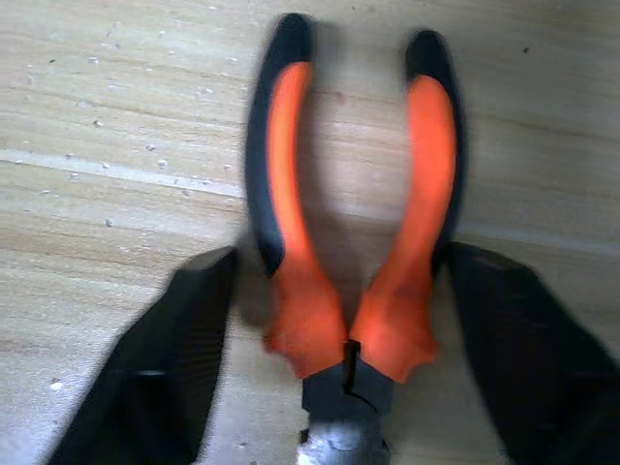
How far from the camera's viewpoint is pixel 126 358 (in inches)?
2.49

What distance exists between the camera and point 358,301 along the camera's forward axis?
0.347 feet

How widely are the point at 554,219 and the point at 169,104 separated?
0.121m

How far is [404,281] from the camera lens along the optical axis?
92mm

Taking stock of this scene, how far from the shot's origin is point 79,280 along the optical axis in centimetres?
10.6

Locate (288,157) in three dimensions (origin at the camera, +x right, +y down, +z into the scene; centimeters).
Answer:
(-0.4, -1.9, 9.6)

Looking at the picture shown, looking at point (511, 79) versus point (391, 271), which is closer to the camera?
point (391, 271)

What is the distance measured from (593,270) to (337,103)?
0.093m

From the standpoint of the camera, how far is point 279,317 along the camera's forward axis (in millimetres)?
92

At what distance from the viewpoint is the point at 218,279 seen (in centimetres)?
8.6

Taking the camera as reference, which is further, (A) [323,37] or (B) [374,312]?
(A) [323,37]

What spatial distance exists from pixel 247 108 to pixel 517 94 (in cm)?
8.3

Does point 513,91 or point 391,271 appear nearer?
point 391,271

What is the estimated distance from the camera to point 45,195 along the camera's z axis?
0.107 m

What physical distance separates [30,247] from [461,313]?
11.8cm

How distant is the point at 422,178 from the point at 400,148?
15 mm

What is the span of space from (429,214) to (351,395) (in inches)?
1.89

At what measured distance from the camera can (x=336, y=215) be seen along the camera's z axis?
10.8 cm

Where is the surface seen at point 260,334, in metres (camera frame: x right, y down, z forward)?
(-0.012, 0.028, 0.106)

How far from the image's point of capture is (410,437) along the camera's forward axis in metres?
0.105

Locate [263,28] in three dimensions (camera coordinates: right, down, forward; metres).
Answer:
(-0.012, -0.062, 0.115)
